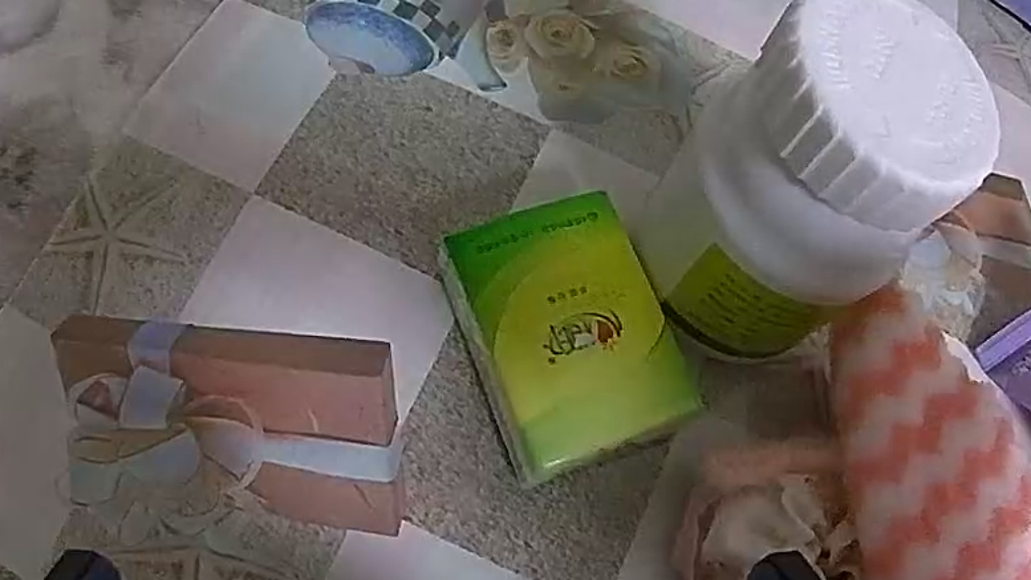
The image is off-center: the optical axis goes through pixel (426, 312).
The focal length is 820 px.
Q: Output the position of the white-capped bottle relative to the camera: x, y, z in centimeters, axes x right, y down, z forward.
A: (7.0, -2.6, 14.3)
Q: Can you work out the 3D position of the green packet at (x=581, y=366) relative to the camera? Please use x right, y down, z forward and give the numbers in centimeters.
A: (3.6, 0.7, 18.8)
